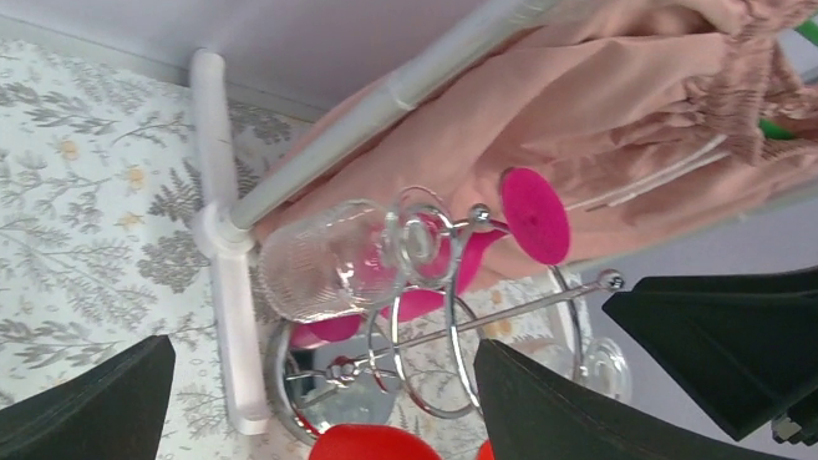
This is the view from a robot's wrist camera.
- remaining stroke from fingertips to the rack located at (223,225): 26.4 centimeters
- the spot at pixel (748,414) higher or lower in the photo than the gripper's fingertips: Lower
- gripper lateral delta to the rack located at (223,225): Left: 9.7 centimeters
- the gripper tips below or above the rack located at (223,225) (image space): Below
